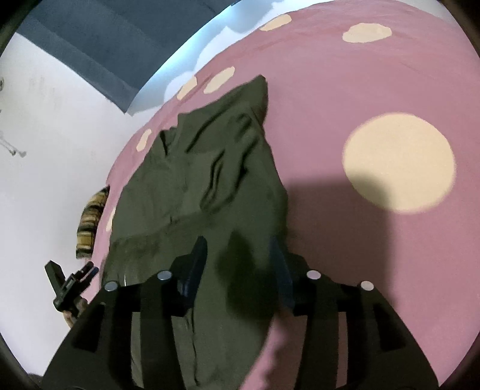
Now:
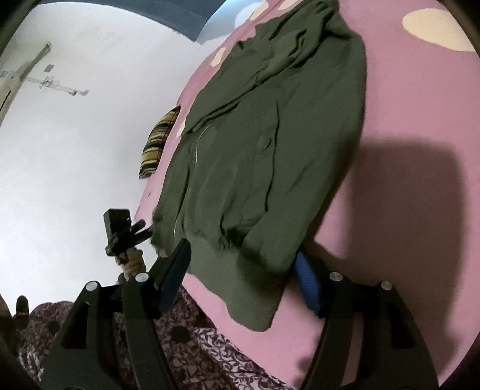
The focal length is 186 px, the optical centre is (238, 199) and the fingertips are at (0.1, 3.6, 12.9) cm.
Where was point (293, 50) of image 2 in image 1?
[207, 190]
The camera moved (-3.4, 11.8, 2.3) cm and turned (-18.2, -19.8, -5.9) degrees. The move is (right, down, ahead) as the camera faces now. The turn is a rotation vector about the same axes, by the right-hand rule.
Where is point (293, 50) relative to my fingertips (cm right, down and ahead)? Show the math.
Same point in image 1: (207, 190)
Lens distortion: too large to triangulate
Depth by eye ≈ 16.3 cm
Right of the camera ≈ 6.6 cm
Down from the camera ≈ -18.0 cm
Offset = (right, down, depth) − fingertips = (6.6, -18.0, 16.3) − (0.1, 3.6, 12.9) = (6.5, -21.6, 3.4) cm
Between the fingers? no
